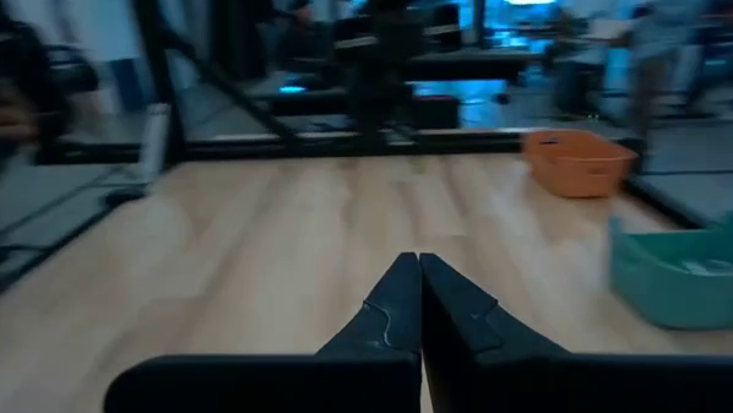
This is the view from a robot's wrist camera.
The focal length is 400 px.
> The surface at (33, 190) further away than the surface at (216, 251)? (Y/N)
Y
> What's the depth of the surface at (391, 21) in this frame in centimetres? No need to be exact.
51 centimetres
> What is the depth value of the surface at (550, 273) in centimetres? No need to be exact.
38 centimetres
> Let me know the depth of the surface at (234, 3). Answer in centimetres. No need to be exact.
431 centimetres
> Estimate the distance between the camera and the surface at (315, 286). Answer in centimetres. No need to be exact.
38 centimetres
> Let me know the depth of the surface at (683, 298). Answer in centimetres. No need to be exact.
29 centimetres
